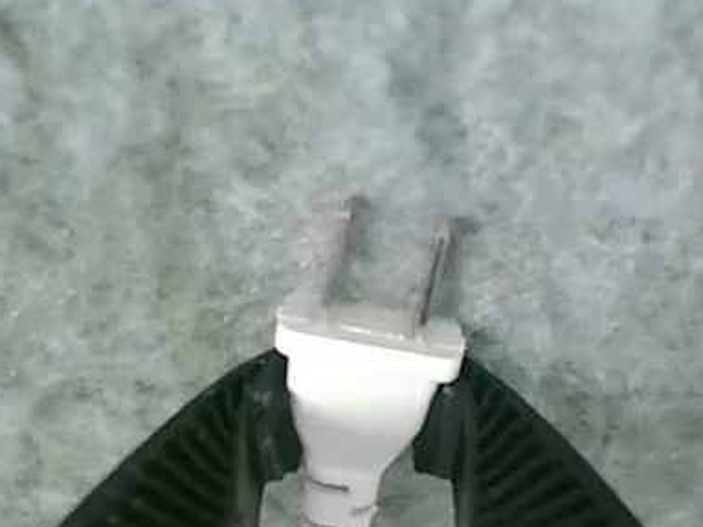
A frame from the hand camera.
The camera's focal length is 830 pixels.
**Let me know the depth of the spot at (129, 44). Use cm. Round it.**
10

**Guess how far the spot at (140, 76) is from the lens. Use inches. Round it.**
4

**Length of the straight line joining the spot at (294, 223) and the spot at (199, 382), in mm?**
30

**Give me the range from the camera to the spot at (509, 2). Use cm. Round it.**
9

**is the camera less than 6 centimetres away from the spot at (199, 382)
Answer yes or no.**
No.

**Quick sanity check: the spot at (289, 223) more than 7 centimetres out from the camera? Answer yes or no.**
Yes.

